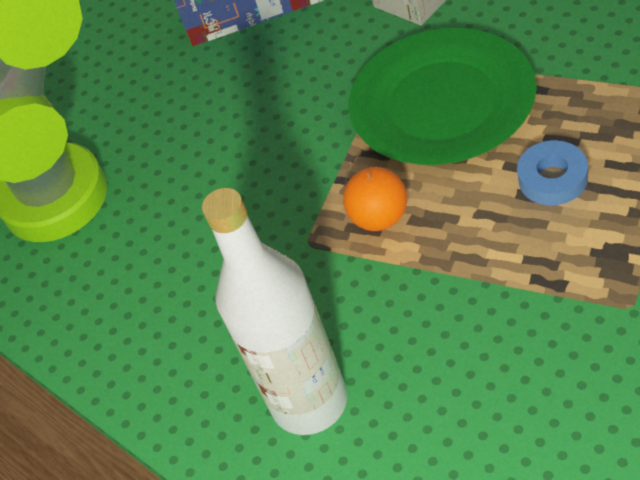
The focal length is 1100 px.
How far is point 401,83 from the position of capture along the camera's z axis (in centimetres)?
127.0

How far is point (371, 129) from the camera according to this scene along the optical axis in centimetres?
122.6

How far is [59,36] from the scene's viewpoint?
3.567 ft

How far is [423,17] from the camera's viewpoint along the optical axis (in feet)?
4.34

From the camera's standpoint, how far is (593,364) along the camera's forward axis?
39.82 inches

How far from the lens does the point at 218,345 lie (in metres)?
1.11

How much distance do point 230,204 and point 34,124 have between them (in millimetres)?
401

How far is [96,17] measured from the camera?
1470mm

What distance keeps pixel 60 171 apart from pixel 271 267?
438 millimetres

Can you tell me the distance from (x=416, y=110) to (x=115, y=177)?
35.7 cm

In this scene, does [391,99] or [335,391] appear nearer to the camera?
[335,391]

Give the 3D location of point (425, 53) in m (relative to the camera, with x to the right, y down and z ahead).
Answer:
(0.123, -0.217, 1.284)

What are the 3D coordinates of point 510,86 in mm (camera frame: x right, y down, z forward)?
(212, -171, 1224)

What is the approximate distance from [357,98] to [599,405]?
0.46 m

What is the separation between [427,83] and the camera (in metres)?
1.26

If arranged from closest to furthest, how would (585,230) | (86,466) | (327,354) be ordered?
(327,354) → (585,230) → (86,466)

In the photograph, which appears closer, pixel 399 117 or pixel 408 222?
pixel 408 222
